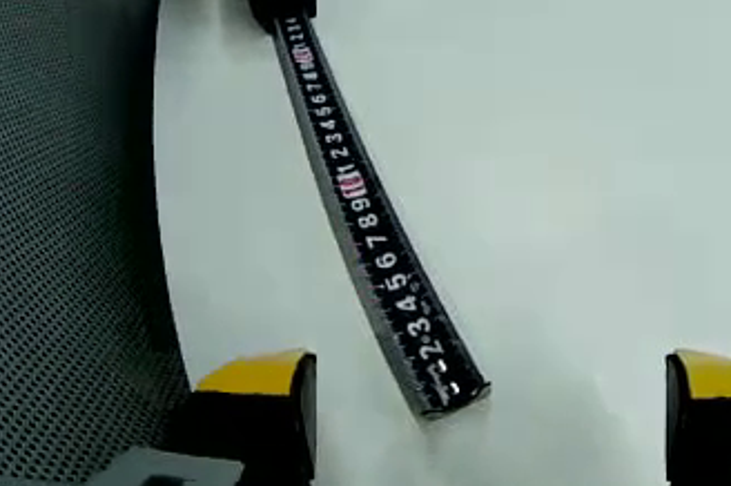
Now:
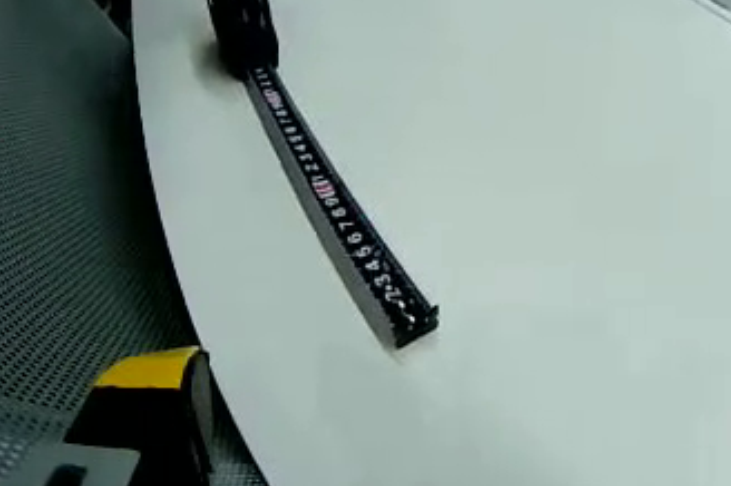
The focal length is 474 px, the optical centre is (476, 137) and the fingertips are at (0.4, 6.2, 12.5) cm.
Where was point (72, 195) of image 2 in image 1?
[64, 195]
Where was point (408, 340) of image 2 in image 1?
[444, 411]
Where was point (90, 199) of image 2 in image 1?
[84, 201]
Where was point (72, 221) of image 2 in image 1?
[60, 232]
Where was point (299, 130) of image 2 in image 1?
[330, 99]
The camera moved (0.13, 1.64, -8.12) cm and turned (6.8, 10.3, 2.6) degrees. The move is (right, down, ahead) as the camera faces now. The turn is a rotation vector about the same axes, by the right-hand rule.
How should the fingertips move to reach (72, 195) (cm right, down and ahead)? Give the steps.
In image 1: (64, 195)
Lens distortion: too large to triangulate
Depth by eye ≈ 20.4 cm
Right of the camera ≈ -24.0 cm
Down from the camera ≈ 3.4 cm
From the fingertips = (right, down, depth) − fingertips = (-24.0, 3.4, 20.4) − (0.4, 6.2, 12.5) = (-24.4, -2.8, 7.9) cm
Would closing now pinch that exact spot? no
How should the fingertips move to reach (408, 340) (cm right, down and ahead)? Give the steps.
In image 1: (444, 411)
Lens distortion: too large to triangulate
Depth by eye ≈ 21.3 cm
Right of the camera ≈ -3.3 cm
Down from the camera ≈ 9.8 cm
From the fingertips = (right, down, depth) − fingertips = (-3.3, 9.8, 21.3) − (0.4, 6.2, 12.5) = (-3.7, 3.6, 8.8) cm
Would closing now pinch that exact spot? no
